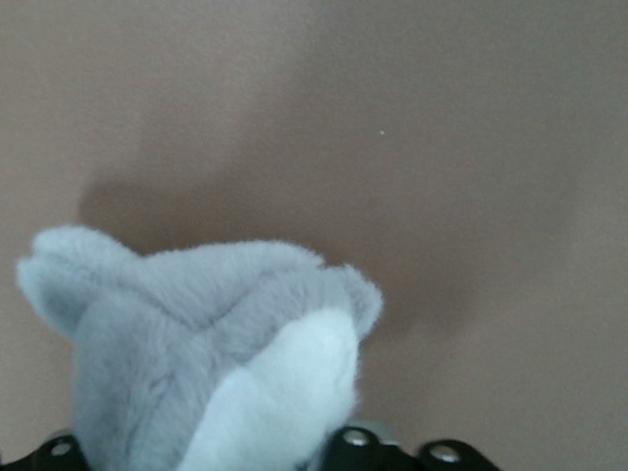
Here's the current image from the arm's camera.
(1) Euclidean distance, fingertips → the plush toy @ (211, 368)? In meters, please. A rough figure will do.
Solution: 0.05 meters.
